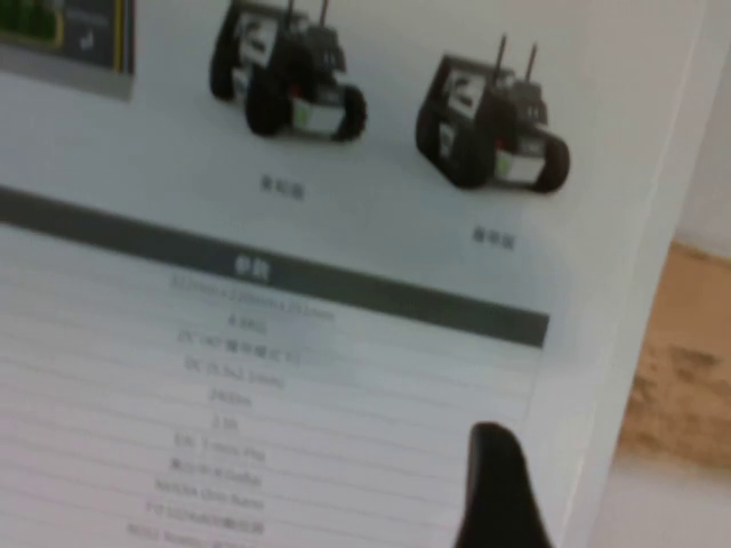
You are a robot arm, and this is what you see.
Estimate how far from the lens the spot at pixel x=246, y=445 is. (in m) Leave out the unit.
0.156

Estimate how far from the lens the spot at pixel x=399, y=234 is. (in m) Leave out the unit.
0.150

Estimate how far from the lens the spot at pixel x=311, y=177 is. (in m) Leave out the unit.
0.149

